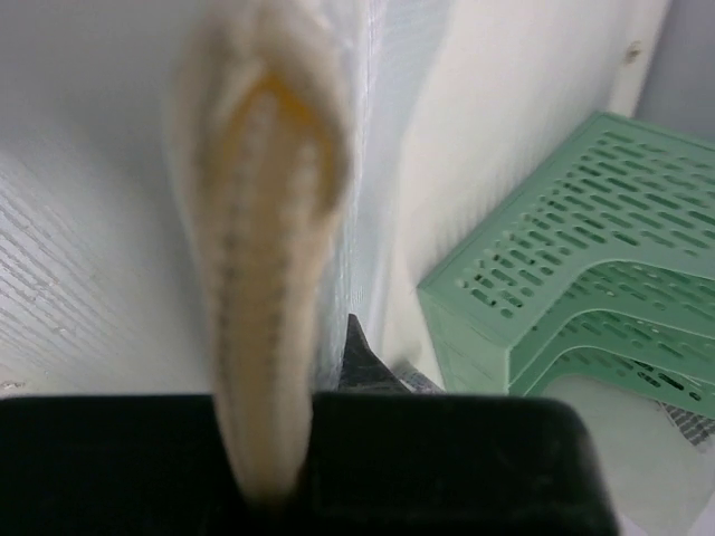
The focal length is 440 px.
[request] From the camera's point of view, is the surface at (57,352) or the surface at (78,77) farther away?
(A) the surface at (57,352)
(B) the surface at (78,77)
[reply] A
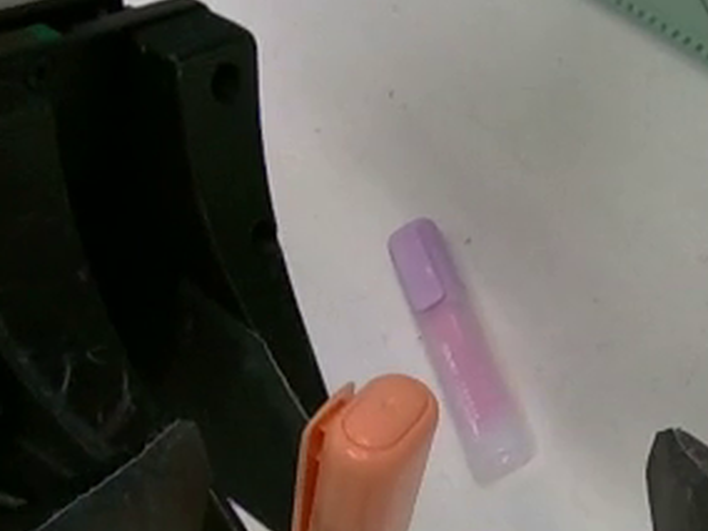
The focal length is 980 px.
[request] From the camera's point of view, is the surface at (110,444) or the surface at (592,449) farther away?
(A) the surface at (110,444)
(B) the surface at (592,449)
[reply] B
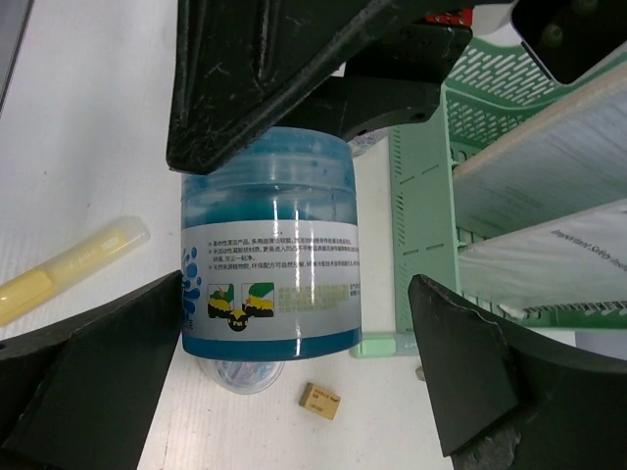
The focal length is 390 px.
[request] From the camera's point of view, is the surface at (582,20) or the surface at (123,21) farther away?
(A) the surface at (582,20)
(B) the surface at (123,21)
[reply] B
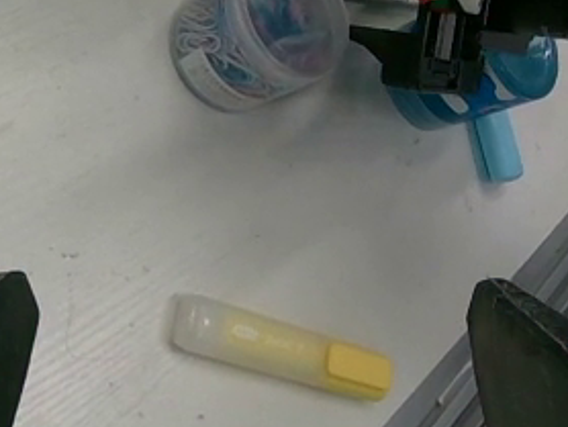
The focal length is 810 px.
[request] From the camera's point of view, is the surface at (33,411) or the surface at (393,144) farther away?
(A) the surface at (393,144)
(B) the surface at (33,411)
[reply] A
